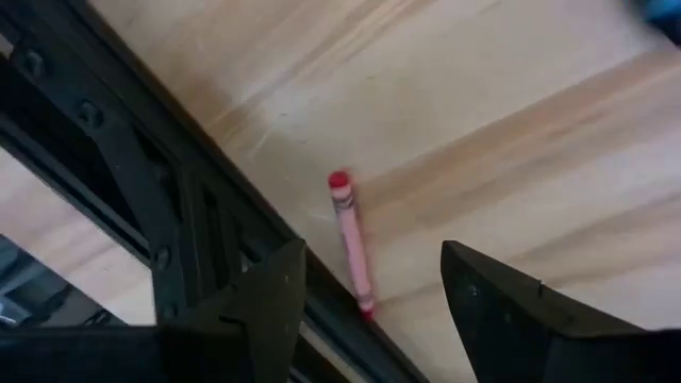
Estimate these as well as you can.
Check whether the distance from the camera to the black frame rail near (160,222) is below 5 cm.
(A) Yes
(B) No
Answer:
B
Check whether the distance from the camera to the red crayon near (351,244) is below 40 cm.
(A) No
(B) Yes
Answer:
B
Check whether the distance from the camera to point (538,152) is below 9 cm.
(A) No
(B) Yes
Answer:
A
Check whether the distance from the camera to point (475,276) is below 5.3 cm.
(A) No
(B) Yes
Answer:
A
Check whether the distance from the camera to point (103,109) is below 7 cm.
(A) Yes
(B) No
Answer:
B
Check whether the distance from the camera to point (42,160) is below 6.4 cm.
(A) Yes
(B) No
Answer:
B
